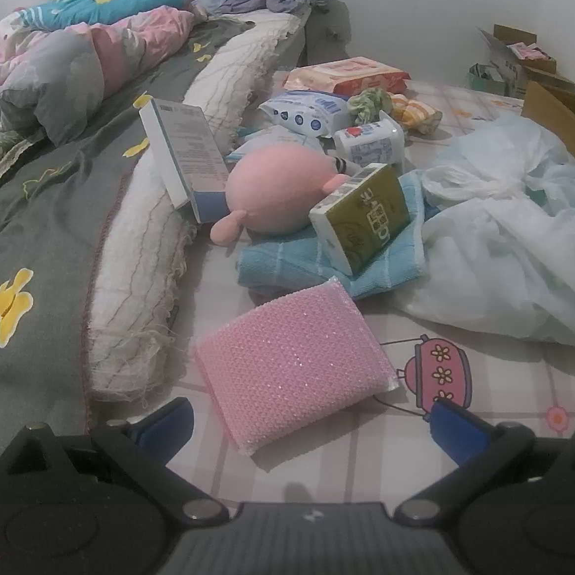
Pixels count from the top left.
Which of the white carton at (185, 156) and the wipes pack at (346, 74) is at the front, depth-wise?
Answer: white carton
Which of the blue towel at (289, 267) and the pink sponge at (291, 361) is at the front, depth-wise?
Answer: pink sponge
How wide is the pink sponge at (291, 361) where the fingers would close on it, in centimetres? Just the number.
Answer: 11.2
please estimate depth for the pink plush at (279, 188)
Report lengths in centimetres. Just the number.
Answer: 27.1
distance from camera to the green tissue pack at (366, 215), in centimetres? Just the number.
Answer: 26.0
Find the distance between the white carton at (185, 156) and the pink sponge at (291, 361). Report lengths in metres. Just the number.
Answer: 0.210
